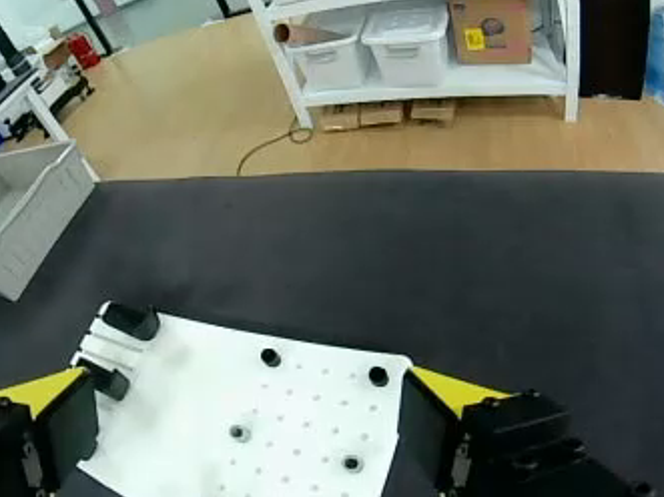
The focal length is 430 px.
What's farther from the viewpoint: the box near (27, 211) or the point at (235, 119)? The point at (235, 119).
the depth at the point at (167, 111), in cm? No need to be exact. ~238 centimeters.
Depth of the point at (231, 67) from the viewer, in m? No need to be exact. ~2.51 meters.
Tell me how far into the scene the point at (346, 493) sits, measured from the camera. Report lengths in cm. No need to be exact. ~23 centimeters.
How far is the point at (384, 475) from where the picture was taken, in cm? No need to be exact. ~23 centimeters.
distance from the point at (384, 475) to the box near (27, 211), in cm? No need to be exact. ~50 centimeters.
